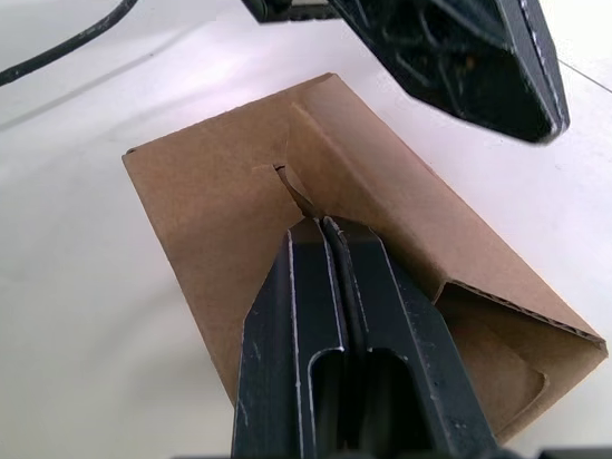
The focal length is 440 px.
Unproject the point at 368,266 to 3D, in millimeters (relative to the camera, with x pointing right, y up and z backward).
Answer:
(10, -6, -73)

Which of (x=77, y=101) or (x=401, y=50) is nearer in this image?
(x=401, y=50)

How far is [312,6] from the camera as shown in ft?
0.358

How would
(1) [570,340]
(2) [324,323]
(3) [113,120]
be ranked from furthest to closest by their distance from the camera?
(3) [113,120], (1) [570,340], (2) [324,323]

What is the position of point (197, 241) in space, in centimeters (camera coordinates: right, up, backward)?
(-2.6, -0.3, -10.6)

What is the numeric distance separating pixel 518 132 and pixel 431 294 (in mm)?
34

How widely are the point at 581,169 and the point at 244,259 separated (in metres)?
0.150

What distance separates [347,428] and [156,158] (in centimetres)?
8.5

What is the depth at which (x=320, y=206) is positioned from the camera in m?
0.109

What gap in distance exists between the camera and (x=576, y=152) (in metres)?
0.185

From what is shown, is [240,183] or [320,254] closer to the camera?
[320,254]

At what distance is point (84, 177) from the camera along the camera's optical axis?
169 mm

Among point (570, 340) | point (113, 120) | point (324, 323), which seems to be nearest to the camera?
point (324, 323)

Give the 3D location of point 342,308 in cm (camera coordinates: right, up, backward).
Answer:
(0.5, -1.2, -6.7)

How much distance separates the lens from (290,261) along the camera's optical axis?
0.244 ft

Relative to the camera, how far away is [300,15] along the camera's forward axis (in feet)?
0.360

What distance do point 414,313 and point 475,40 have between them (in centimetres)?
4.9

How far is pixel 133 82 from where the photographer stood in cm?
20.0

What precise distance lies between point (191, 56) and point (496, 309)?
0.607 ft

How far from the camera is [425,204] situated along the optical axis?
0.096 meters

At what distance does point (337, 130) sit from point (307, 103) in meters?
0.013

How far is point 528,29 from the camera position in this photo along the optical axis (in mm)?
78

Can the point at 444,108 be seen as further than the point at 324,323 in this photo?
Yes
